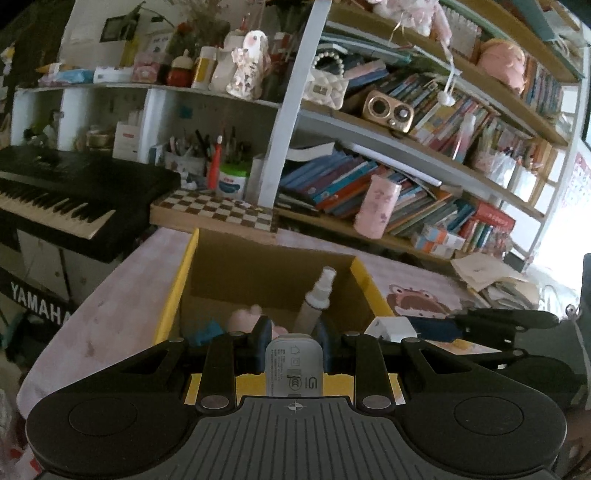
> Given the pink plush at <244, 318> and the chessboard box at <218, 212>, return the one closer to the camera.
pink plush
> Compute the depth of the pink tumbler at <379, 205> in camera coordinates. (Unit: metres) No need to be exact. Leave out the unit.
0.70
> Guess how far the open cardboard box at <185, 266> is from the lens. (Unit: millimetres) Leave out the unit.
281
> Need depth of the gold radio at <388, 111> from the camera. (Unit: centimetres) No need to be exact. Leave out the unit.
61
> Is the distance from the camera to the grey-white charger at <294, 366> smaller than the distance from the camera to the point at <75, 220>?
Yes
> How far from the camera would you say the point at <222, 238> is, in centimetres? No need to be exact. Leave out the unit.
36
